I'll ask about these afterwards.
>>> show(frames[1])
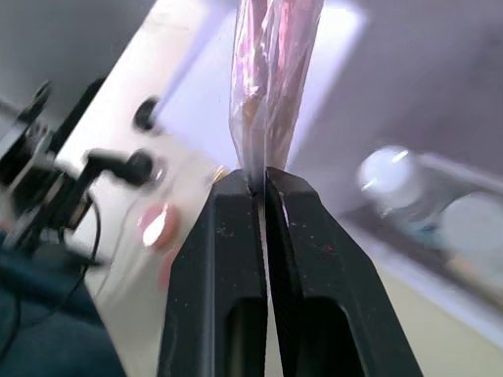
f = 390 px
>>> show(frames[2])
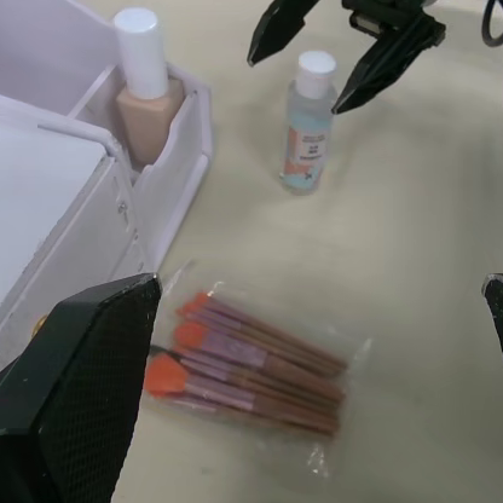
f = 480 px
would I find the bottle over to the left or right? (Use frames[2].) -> left
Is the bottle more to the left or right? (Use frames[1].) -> right
